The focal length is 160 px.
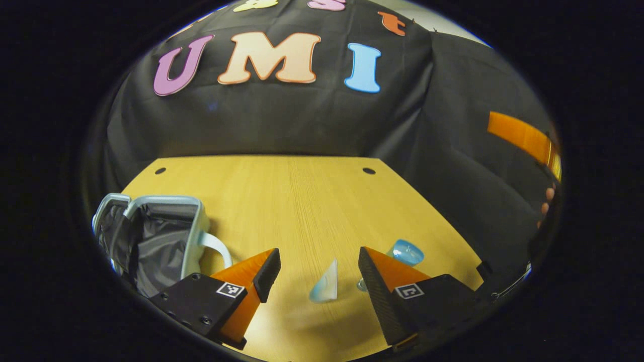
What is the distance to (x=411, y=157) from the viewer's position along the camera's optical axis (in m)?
0.762

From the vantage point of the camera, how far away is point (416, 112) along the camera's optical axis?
648 mm

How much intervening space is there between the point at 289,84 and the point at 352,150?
426 millimetres

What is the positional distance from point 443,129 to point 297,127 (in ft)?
2.255

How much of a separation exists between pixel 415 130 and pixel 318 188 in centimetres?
63.1

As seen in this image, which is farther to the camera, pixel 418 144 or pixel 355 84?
pixel 418 144

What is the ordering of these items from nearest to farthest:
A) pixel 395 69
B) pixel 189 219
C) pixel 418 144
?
pixel 189 219 < pixel 395 69 < pixel 418 144

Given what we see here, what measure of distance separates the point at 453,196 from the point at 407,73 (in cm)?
72.0

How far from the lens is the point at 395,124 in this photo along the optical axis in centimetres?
67.9

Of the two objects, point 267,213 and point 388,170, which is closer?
point 267,213

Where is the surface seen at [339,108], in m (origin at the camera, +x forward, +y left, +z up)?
(0.555, -0.067, 0.326)

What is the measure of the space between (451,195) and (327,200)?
2.232ft

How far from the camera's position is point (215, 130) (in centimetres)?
48.1

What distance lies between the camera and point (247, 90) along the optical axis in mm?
425

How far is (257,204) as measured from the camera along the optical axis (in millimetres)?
374

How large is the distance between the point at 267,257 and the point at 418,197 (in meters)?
0.562

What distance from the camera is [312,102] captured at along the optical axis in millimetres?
518

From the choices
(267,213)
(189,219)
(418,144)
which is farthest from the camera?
(418,144)

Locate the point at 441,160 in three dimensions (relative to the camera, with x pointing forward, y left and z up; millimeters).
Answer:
(635, -596, 133)

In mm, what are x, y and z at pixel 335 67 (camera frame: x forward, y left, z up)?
(440, -50, 484)

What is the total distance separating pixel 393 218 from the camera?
1.297 ft

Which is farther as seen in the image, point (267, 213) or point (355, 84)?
point (355, 84)

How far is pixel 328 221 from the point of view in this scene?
0.359 metres
